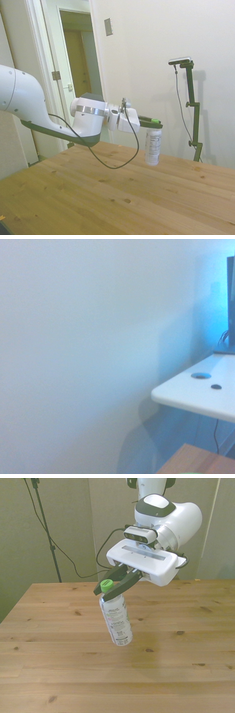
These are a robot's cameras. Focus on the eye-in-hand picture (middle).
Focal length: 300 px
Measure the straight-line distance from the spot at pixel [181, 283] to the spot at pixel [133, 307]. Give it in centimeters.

I'd say 27.4 centimeters.

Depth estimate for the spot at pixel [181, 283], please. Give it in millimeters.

The depth is 1018 millimeters.

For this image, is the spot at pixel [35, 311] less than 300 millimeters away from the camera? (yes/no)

no

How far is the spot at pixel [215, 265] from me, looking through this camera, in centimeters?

120.4 centimeters.

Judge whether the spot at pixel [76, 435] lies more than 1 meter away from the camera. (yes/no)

no

